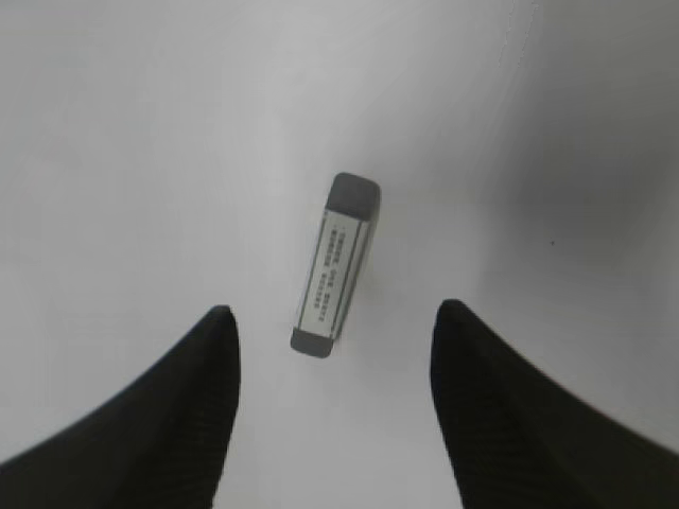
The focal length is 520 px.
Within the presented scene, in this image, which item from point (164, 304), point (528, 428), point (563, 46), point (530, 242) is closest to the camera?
point (528, 428)

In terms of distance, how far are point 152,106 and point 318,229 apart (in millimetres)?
69

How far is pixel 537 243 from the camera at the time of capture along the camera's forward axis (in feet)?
0.567

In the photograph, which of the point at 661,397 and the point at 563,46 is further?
the point at 661,397

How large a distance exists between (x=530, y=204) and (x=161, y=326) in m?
0.143

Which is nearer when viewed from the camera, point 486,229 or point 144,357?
point 486,229

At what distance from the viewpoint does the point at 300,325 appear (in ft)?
0.601

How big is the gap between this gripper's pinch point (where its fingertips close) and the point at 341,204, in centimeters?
6.0

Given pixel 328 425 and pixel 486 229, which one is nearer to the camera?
pixel 486 229

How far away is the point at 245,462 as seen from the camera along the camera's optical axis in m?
0.220

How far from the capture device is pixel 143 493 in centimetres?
6.5

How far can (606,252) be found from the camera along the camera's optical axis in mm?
171

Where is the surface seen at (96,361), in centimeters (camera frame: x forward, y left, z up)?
(21.2, 9.9, -5.1)

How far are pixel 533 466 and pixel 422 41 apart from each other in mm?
126

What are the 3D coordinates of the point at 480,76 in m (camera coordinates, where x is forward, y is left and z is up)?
(0.158, -0.042, 0.048)

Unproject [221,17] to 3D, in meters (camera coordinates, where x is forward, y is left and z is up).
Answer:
(0.163, 0.037, 0.068)

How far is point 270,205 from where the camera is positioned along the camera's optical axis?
0.181m

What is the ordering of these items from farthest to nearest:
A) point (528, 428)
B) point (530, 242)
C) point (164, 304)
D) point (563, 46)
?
point (164, 304) > point (530, 242) > point (563, 46) > point (528, 428)

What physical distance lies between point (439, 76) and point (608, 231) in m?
0.074

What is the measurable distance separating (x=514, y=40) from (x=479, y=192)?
0.152ft

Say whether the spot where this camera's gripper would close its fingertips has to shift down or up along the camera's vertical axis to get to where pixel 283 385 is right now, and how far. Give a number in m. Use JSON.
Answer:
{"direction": "down", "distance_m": 0.034}

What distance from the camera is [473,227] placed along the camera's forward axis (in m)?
0.174

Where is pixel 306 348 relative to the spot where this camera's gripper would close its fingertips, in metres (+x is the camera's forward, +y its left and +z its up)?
(0.065, 0.012, -0.015)

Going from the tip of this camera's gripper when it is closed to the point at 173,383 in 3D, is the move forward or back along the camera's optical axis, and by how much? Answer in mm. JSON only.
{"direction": "back", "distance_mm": 37}

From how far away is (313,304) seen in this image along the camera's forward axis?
0.180 meters

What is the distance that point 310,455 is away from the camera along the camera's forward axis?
215 millimetres
